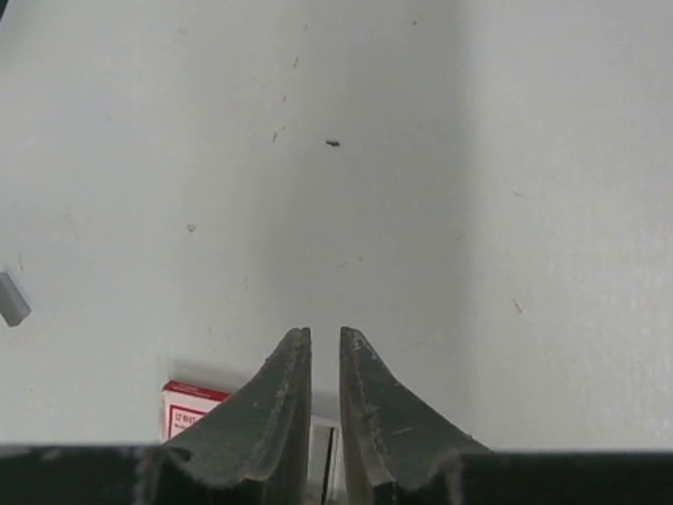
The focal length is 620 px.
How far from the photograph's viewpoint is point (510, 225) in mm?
226

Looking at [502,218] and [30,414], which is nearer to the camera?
[502,218]

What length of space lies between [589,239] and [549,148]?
35mm

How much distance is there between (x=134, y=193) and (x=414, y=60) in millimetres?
142

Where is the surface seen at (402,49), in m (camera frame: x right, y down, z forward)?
(0.025, -0.077, 0.236)

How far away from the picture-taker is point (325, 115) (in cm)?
24.9

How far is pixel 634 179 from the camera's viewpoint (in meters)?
0.210

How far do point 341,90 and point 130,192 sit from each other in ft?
0.367

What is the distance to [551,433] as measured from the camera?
0.735 ft

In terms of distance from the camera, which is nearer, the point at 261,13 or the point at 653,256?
the point at 653,256

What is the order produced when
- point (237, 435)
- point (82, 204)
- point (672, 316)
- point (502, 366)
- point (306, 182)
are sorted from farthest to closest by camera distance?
point (82, 204) > point (306, 182) > point (502, 366) > point (672, 316) > point (237, 435)

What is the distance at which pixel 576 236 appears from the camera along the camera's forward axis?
0.218 m

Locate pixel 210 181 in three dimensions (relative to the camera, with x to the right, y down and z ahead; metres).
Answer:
(-0.055, -0.031, 0.270)

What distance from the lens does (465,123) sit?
0.229 m

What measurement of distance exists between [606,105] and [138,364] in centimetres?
22.7

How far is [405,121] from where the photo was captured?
237 millimetres

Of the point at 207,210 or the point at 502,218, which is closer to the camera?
the point at 502,218

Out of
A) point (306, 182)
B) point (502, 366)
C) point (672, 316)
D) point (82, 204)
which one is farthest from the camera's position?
point (82, 204)

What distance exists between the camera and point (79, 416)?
0.306 m

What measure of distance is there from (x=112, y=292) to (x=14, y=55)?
0.132 metres

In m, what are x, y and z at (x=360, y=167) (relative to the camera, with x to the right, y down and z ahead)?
(0.009, -0.034, 0.245)

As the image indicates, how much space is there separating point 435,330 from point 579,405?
0.058 metres

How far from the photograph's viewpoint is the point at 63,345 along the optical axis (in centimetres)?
30.7
